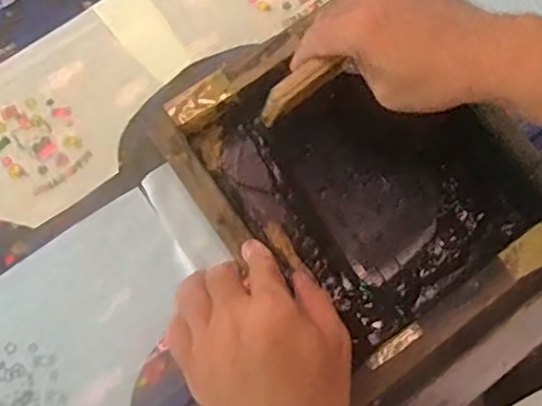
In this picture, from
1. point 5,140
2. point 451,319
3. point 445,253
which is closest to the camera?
point 451,319

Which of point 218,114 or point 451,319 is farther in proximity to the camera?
point 218,114

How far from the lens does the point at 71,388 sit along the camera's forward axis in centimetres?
53.2

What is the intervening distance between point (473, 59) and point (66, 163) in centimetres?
36.9

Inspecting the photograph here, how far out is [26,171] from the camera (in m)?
0.586

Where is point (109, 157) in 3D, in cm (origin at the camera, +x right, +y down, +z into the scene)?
(-13.8, -4.1, 57.9)

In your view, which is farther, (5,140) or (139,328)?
(5,140)

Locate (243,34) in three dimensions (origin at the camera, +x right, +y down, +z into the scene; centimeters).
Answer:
(-2.3, -15.7, 59.3)

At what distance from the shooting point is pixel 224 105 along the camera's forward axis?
0.542 meters

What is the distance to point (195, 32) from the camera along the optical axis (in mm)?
599

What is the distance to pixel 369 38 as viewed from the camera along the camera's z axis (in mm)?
402

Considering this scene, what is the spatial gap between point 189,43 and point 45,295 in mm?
252

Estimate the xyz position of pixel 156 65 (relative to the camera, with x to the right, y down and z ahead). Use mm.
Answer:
(-101, -127, 595)

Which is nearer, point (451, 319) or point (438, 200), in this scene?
point (451, 319)

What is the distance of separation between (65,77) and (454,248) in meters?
0.383

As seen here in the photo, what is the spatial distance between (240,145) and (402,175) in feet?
0.479

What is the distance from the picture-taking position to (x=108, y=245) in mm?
554

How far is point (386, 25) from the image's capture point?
397 mm

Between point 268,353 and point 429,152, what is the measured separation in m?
0.245

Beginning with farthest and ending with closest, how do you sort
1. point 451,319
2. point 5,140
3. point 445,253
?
point 5,140, point 445,253, point 451,319

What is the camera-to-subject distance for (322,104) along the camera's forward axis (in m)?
0.570

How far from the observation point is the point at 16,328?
544mm
